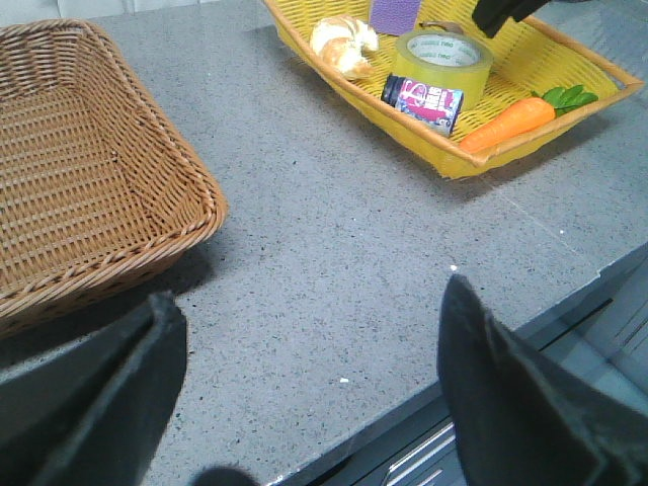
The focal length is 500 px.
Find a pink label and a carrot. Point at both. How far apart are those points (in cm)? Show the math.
Pink label: at (422, 100), depth ≈ 49.3 cm
Carrot: at (511, 122), depth ≈ 49.3 cm
Offset across the image ≈ 9.0 cm
Depth offset = 49.3 − 49.3 = 0.0 cm
Straight-line distance = √(offset across the image² + depth offset²) = √(9.0² + 0.0²) = 9.0 cm
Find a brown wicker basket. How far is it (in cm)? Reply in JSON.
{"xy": [71, 173], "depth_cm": 42.4}
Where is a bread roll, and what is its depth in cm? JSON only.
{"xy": [343, 47], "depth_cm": 55.7}
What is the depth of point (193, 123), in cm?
51.5
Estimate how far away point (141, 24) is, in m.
0.667
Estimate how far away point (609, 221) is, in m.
0.462
